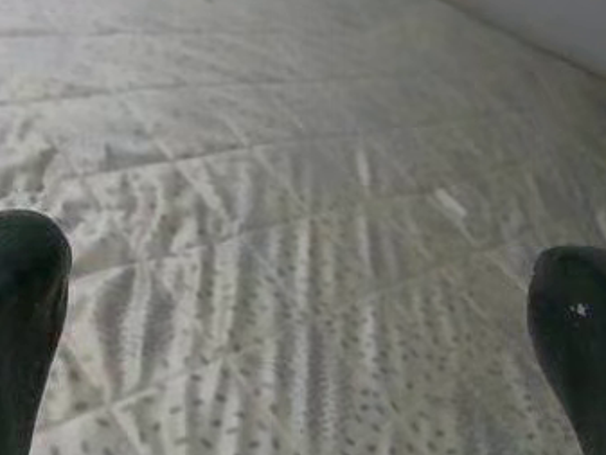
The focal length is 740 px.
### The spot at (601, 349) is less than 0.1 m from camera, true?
Yes.

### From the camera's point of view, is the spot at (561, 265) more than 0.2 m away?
No.

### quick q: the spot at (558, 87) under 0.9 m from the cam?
No.

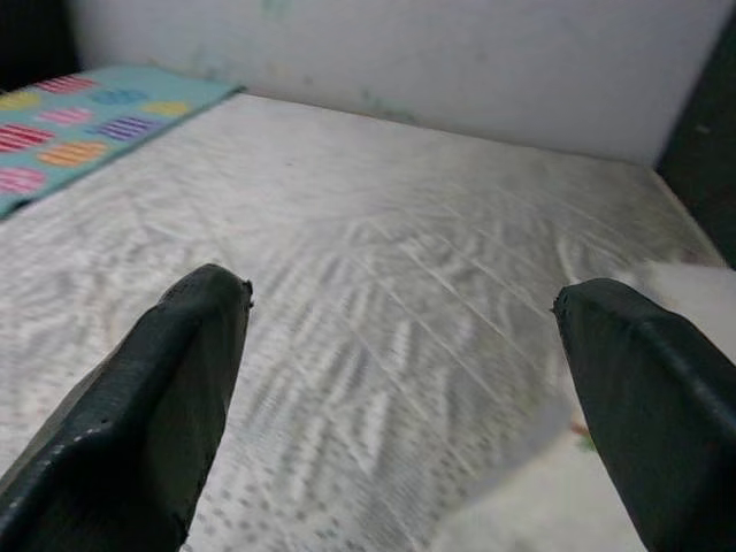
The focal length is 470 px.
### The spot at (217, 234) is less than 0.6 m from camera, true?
No.

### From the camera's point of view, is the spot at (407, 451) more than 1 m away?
No.

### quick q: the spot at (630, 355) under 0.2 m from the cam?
Yes.

